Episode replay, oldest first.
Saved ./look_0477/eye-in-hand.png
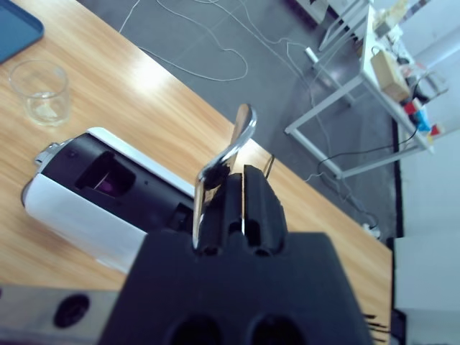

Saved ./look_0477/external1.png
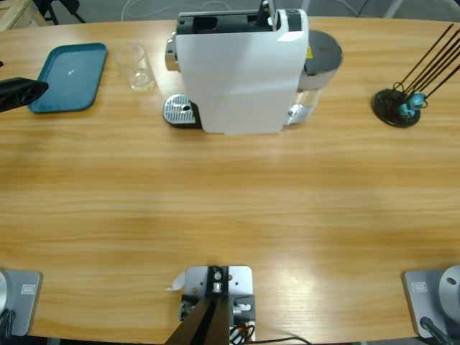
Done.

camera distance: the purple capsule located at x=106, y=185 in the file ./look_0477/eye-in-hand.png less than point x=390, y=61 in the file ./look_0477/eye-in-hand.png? yes
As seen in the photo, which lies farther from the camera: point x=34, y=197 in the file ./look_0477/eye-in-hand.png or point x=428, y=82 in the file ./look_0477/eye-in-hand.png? Farther: point x=428, y=82 in the file ./look_0477/eye-in-hand.png
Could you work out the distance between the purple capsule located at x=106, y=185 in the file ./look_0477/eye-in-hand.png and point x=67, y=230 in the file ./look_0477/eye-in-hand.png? My estimate is 48 millimeters.
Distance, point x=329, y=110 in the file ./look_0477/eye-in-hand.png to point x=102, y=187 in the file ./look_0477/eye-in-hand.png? Best guess: 2707 millimeters.
